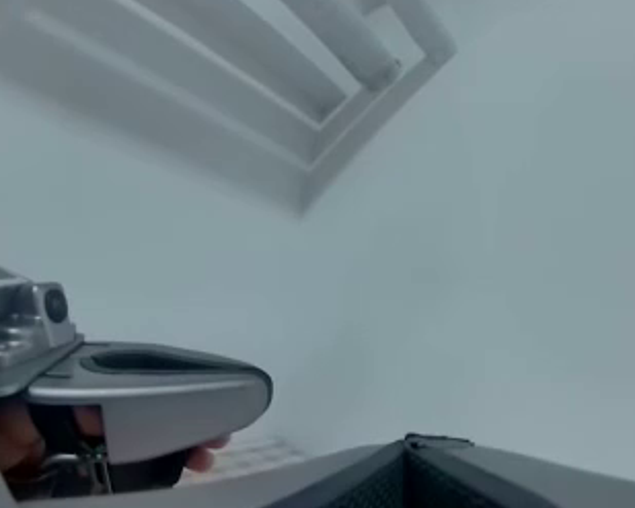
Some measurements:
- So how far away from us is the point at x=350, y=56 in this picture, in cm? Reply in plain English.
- The point at x=350, y=56 appears at a camera distance of 81.8cm.
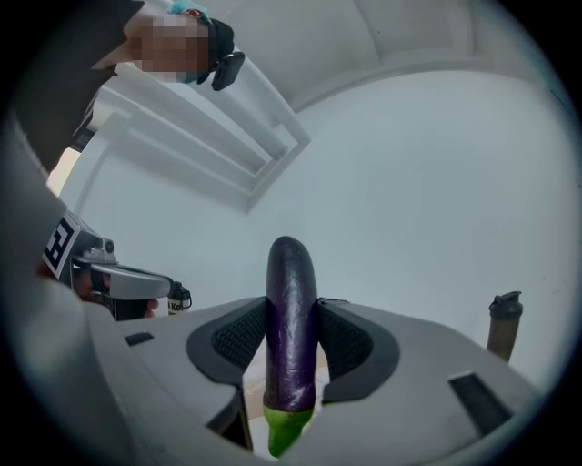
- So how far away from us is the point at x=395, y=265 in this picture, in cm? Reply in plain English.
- The point at x=395, y=265 appears at a camera distance of 39.9cm.
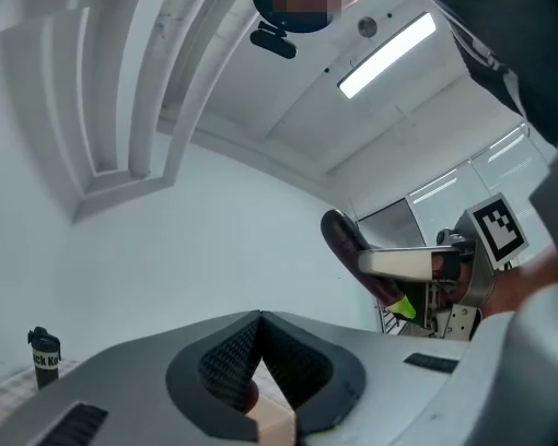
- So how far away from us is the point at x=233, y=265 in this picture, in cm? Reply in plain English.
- The point at x=233, y=265 appears at a camera distance of 89.1cm.
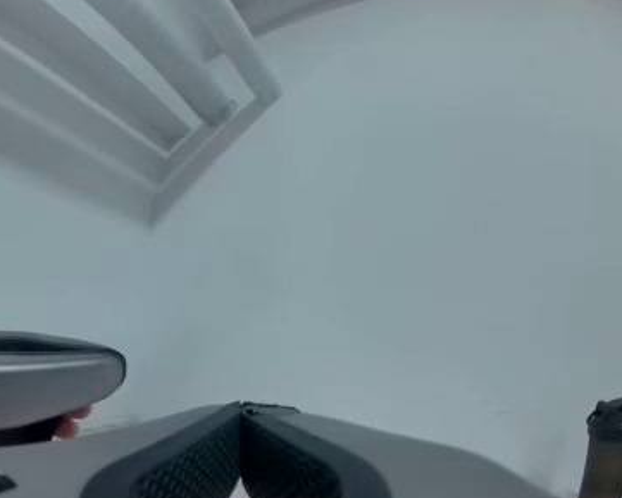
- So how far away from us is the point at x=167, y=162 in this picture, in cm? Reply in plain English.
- The point at x=167, y=162 appears at a camera distance of 91.4cm.
